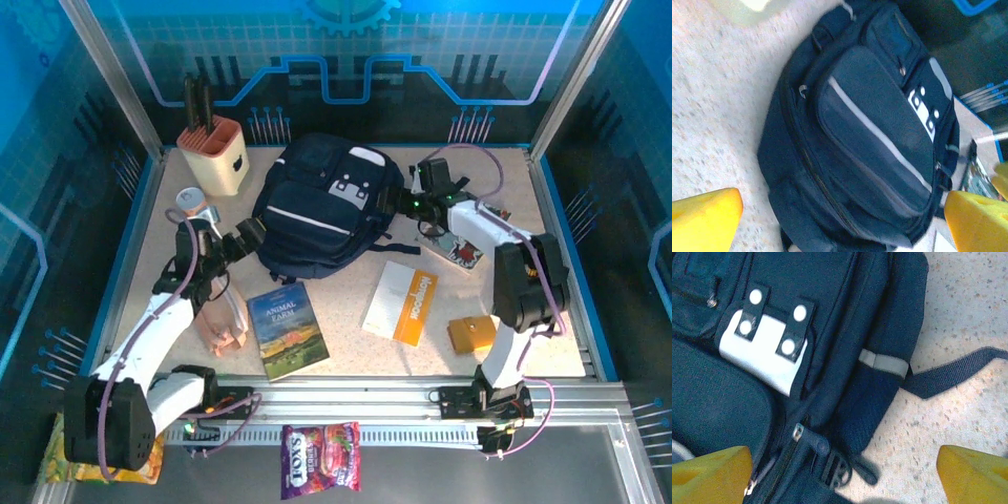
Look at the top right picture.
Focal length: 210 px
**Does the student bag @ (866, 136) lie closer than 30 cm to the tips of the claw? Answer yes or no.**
Yes.

